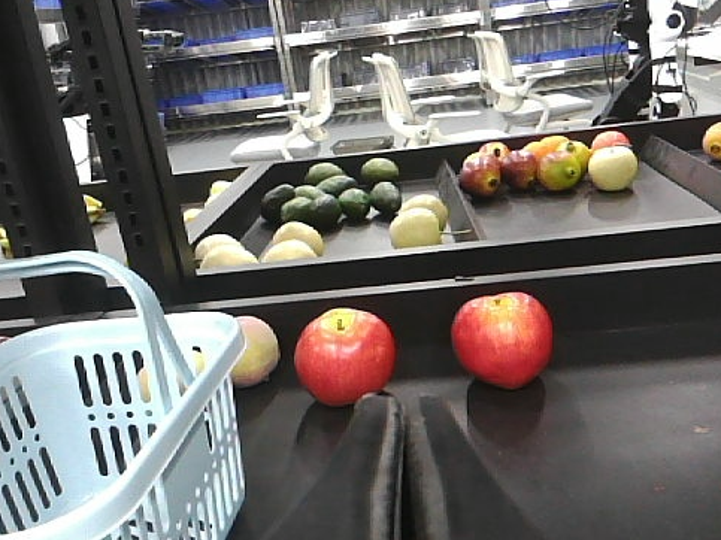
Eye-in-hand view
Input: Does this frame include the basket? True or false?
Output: true
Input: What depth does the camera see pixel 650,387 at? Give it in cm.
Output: around 67.6 cm
